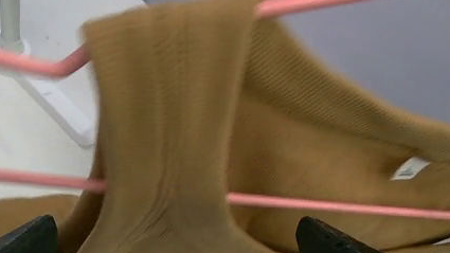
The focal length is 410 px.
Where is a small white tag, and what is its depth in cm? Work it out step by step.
Pixel: (409, 170)
Opposite edges: (398, 179), (421, 158)
Apparent size = sqrt((421 - 398)^2 + (179 - 158)^2) = 31 px
Real size: about 1.4 cm
Distance from the camera = focal length * real size / apparent size = 410 * 1.4 / 31 = 18.5 cm
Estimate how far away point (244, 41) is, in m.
0.110
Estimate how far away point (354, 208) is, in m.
0.192
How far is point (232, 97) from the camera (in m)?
0.121
